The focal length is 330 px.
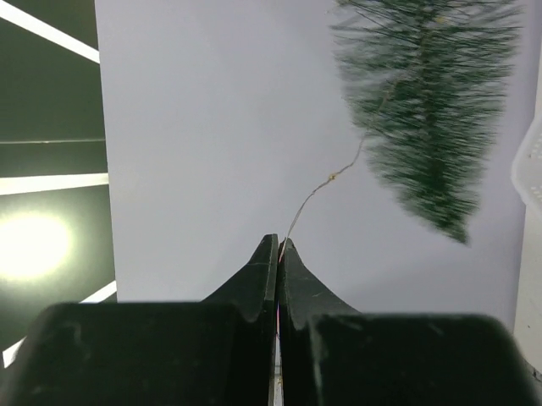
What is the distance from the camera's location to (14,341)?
174.3 centimetres

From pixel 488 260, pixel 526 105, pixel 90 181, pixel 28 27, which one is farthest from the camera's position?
pixel 90 181

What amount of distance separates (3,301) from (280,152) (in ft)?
5.93

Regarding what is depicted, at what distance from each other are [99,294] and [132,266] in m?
1.99

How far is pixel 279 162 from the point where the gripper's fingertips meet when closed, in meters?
0.60

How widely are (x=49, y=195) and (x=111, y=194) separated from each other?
1.61 m

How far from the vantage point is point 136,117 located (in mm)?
746

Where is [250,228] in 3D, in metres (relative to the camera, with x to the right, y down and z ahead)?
(-0.058, 0.058, 0.763)

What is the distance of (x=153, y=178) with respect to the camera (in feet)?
2.50

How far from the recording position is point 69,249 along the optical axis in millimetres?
2177

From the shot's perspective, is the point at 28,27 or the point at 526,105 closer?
the point at 526,105

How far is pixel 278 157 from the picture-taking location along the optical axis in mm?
738

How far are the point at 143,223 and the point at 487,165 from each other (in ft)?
2.57

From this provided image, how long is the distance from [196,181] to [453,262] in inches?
24.15

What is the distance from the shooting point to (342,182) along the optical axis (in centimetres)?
73.6

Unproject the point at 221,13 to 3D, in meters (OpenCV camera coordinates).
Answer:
(-0.116, -0.409, 0.704)

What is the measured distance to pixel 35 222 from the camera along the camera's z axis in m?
1.91

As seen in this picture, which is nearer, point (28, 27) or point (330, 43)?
point (330, 43)

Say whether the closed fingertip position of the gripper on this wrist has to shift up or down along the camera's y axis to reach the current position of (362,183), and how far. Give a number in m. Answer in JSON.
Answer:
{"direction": "up", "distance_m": 0.065}

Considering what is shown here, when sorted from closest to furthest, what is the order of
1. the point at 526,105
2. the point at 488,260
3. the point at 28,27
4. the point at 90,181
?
the point at 526,105, the point at 488,260, the point at 28,27, the point at 90,181

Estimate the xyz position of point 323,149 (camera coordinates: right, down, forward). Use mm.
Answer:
(105, -120, 729)

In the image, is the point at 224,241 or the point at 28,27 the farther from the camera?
the point at 28,27

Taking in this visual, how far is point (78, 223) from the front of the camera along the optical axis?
2272 mm

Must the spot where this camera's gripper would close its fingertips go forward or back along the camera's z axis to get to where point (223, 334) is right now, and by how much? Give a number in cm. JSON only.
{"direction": "back", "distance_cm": 11.4}

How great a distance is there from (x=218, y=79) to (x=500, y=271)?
2.511ft

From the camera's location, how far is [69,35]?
184.4cm

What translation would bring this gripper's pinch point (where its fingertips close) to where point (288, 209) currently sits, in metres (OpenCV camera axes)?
(0.028, -0.006, 0.602)
